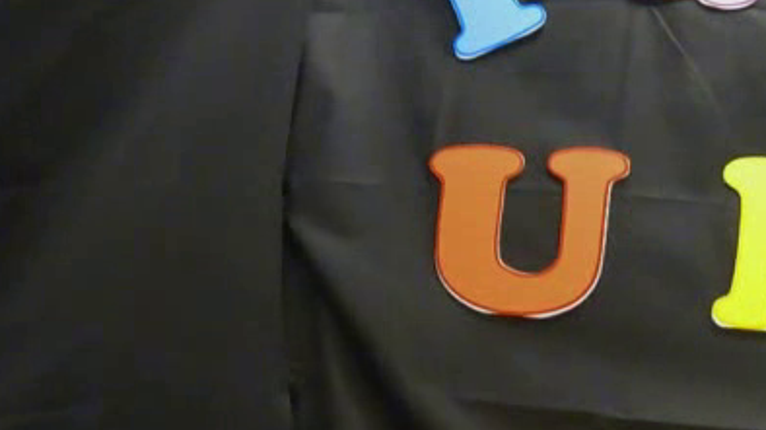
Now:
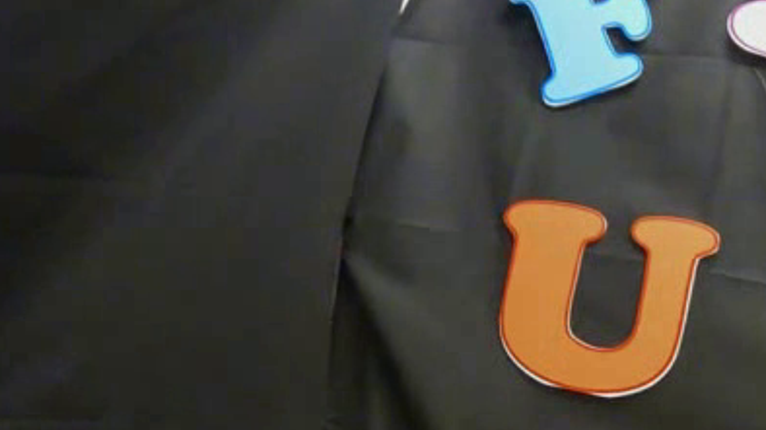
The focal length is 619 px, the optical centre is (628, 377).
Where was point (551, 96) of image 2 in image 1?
[462, 50]
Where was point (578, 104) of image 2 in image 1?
[488, 55]
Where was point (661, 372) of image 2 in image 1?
[588, 289]
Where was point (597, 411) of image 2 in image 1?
[533, 332]
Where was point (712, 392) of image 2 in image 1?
[636, 302]
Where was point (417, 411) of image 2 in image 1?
[369, 352]
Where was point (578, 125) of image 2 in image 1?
[490, 74]
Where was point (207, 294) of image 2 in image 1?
[164, 268]
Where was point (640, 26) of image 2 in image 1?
out of view
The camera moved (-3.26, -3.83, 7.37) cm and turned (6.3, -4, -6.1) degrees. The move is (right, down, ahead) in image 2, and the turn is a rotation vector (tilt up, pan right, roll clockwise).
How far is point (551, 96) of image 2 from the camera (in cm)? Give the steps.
In image 1: (462, 50)
Lens distortion: too large to triangulate
Depth ~ 90.6 cm
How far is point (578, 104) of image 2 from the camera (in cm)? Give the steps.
In image 1: (488, 55)
Lens distortion: too large to triangulate
Depth ~ 90.2 cm
